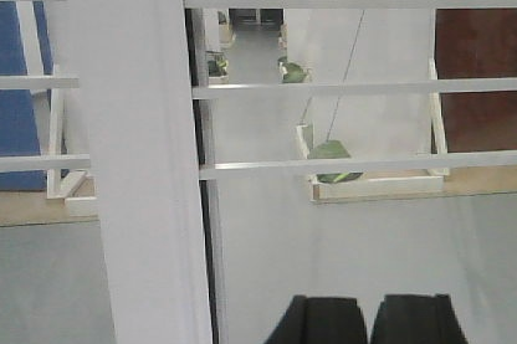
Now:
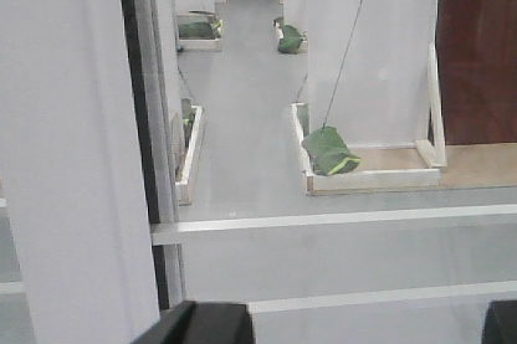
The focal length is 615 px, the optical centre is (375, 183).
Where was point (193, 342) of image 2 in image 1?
on the gripper
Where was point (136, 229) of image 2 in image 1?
out of view
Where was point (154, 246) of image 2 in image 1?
[185, 8]
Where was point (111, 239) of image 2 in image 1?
out of view
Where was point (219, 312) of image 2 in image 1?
on the gripper
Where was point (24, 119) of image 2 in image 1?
out of view
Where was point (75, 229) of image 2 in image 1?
out of view
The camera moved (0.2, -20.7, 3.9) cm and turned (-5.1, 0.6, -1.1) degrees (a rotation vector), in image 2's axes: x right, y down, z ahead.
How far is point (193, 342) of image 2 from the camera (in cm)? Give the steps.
Same point in image 1: it moves with the camera, so can't triangulate
Depth ≈ 9.9 cm
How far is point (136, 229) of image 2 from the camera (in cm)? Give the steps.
Same point in image 1: out of view, so can't triangulate
Depth ≈ 36.1 cm
